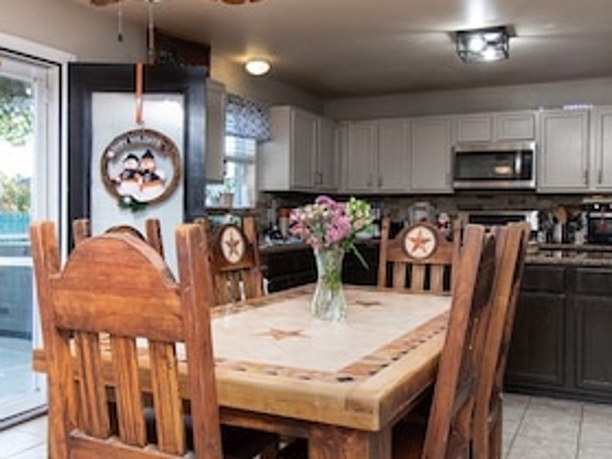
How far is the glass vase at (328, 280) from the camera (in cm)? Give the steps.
Edge pixels: (328, 247), (328, 321)
Actual size: about 27.2 cm
Size in the image = 321 - 247 = 74 px
Focal length: about 620 px
Distance = focal length * actual size / size in the image = 620 * 27.2 / 74 = 227.9 cm
